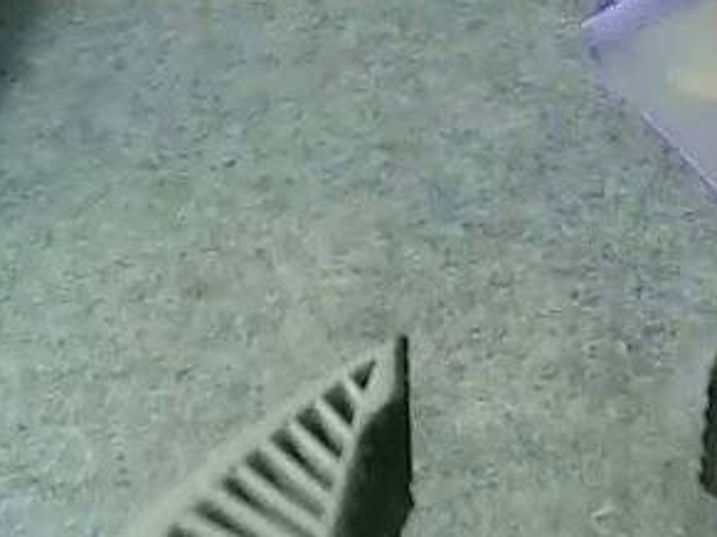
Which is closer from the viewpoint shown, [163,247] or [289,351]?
[289,351]

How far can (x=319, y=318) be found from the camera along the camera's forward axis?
427 millimetres

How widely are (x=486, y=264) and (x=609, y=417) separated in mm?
80

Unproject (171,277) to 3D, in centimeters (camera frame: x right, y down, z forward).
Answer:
(-7.3, 0.3, 45.3)

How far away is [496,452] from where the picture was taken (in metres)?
0.382

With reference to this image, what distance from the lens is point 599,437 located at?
1.237ft

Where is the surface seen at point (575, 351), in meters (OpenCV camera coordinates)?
(0.078, 0.030, 0.398)

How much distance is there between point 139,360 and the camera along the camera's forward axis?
0.432m

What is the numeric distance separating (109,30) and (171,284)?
162 millimetres

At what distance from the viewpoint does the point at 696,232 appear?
41.7 cm

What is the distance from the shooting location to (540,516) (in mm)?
366

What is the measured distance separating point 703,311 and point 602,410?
55 mm

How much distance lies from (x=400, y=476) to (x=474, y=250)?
1.031ft

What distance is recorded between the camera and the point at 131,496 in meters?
0.400

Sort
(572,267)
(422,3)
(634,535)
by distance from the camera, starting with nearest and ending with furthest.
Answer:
(634,535) < (572,267) < (422,3)

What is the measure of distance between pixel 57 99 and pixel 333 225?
0.520ft

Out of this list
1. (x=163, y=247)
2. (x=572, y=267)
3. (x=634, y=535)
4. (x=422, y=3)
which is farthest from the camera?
(x=422, y=3)

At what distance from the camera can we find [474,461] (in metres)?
0.381

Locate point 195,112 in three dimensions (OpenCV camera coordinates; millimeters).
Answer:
(-72, -70, 506)

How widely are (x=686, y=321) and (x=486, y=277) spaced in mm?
77

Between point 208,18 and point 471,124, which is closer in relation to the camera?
point 471,124

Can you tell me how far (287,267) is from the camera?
1.458 feet

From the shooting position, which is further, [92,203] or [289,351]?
[92,203]
